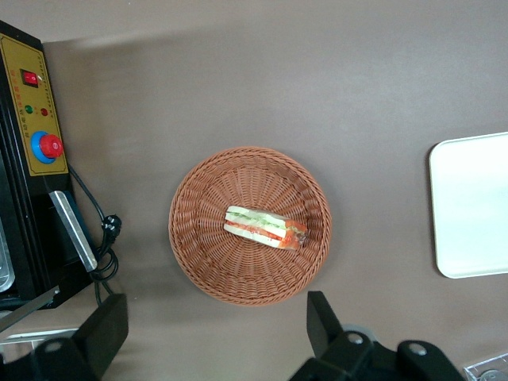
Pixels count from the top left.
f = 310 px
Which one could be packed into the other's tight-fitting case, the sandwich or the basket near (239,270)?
the sandwich

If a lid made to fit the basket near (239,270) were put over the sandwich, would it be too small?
no

